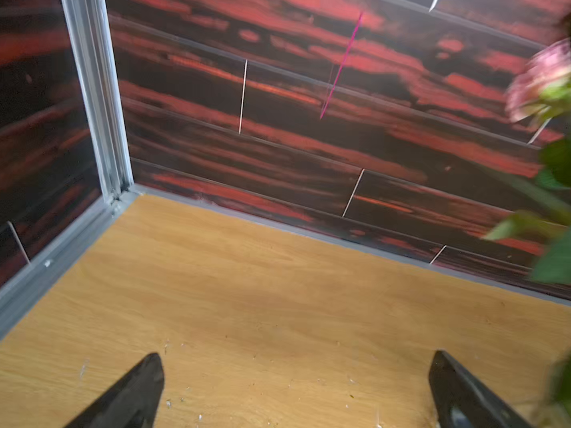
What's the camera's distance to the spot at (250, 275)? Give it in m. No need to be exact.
From where the picture was taken, the spot at (250, 275) is about 0.45 meters away.
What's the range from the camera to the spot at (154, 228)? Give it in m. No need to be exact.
The spot at (154, 228) has a depth from the camera of 0.47 meters.
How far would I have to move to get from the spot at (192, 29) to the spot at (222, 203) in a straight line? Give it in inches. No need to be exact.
The vector from the spot at (192, 29) to the spot at (222, 203) has a length of 11 inches.
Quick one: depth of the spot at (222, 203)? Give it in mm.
The spot at (222, 203) appears at a camera distance of 545 millimeters.
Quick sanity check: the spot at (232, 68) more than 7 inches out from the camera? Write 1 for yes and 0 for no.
1
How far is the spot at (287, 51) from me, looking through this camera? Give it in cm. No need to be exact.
The range from the camera to the spot at (287, 51) is 38 centimeters.
